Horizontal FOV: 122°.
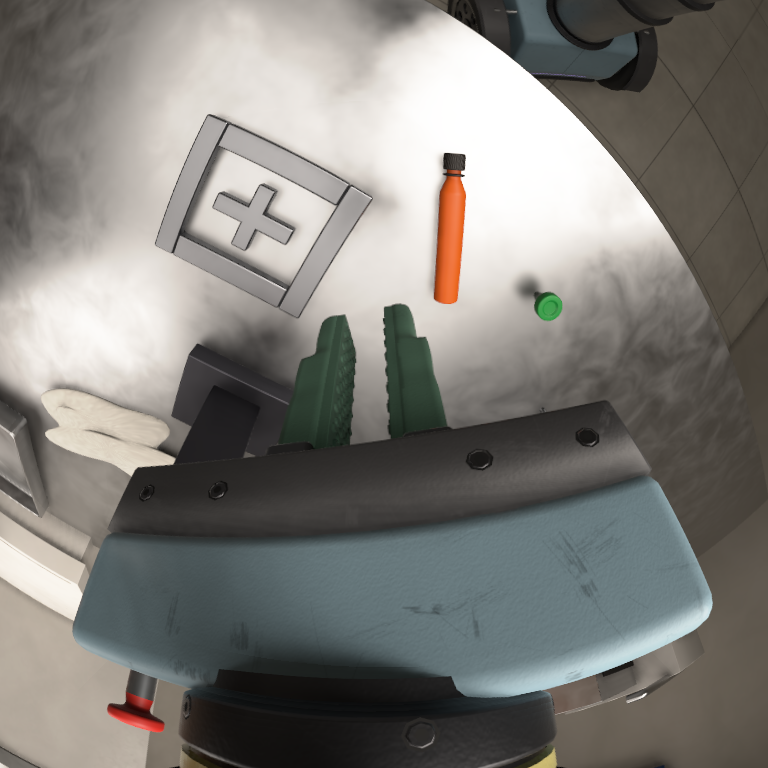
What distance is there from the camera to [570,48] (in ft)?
1.705

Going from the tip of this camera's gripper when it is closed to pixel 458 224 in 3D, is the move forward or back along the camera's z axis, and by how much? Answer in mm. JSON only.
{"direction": "forward", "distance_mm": 117}

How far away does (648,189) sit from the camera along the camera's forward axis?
1.005 meters

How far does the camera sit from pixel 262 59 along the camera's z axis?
19.3cm

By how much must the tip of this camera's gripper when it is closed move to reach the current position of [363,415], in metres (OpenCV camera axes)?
(-0.017, 0.059, 0.260)

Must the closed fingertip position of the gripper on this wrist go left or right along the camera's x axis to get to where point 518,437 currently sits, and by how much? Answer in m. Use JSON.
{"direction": "right", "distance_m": 0.030}

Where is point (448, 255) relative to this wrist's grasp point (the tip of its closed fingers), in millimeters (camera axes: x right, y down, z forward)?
(60, -84, 132)

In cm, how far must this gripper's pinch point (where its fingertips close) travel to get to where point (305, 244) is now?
18.5

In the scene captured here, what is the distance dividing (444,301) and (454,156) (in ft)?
0.411

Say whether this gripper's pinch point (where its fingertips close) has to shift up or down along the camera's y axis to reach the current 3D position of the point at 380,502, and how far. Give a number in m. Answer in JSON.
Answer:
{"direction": "down", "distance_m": 0.042}

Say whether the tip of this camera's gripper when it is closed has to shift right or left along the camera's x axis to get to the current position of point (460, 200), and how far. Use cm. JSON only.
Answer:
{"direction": "right", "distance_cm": 6.7}

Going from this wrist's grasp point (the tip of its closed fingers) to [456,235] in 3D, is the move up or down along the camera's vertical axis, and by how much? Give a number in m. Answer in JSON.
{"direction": "up", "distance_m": 0.098}

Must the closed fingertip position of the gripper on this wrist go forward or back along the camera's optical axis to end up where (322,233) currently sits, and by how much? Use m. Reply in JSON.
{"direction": "forward", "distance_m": 0.127}

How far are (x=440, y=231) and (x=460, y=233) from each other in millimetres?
17

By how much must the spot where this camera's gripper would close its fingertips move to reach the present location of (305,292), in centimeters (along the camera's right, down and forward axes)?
(-6.4, -5.9, 15.8)

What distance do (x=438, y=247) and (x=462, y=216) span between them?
34 mm

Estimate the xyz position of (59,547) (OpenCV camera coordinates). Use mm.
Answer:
(-789, 398, 558)

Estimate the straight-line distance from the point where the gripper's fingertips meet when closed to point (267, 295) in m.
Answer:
0.195

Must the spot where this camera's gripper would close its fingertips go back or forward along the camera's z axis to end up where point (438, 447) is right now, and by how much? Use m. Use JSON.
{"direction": "back", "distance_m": 0.087}

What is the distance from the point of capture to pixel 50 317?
0.309 m
